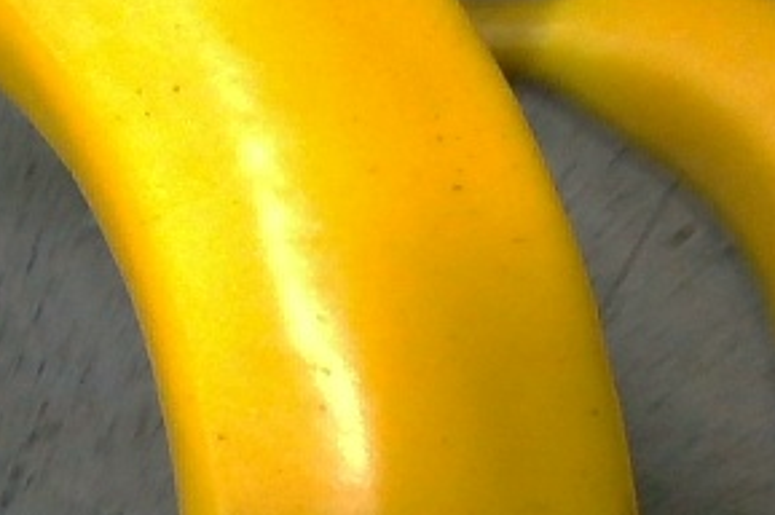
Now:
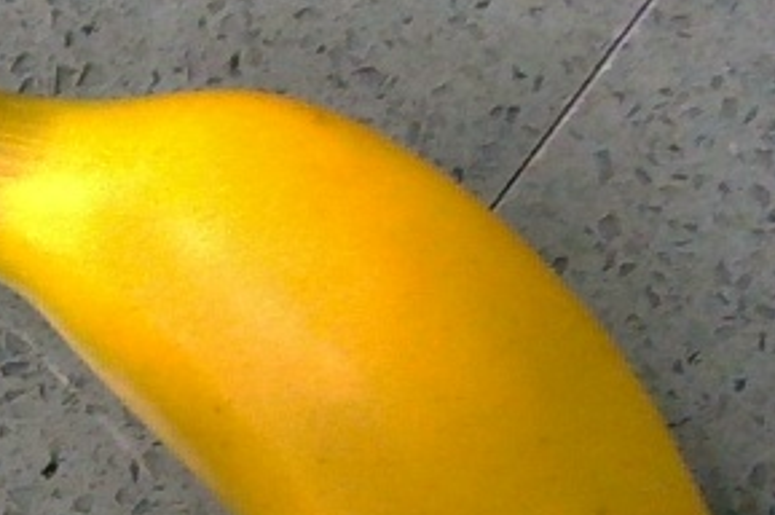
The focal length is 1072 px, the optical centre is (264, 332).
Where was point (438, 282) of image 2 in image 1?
[759, 12]
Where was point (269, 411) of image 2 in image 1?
[697, 74]
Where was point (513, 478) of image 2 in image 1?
out of view
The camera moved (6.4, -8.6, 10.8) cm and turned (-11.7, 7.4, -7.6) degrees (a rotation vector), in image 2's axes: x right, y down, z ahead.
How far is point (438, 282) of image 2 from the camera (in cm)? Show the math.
Match in image 1: (759, 12)
Lens distortion: small
Without the rotation = (759, 12) rotated by (11.7, -7.4, 7.6) degrees = (683, -156)
Shift in y = -156 − 282 = -438 px
Pixels from centre = -156 − 332 = -488 px
Depth = (focal length × move down − pixels from centre × move ahead) / shift = (1072 × (-8.6) − (-488) × 10.8) / (-438) = (-9219.2 − (-5270.4)) / (-438) = -3948.8 / (-438) = 9.0 cm
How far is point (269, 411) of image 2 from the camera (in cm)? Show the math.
Match in image 1: (697, 74)
Lens distortion: small
Without the rotation = (697, 74) rotated by (11.7, -7.4, 7.6) degrees = (611, -101)
Shift in y = -101 − 411 = -512 px
Pixels from centre = -101 − 332 = -433 px
Depth = (focal length × move down − pixels from centre × move ahead) / shift = (1072 × (-8.6) − (-433) × 10.8) / (-512) = (-9219.2 − (-4676.4)) / (-512) = -4542.8 / (-512) = 8.9 cm
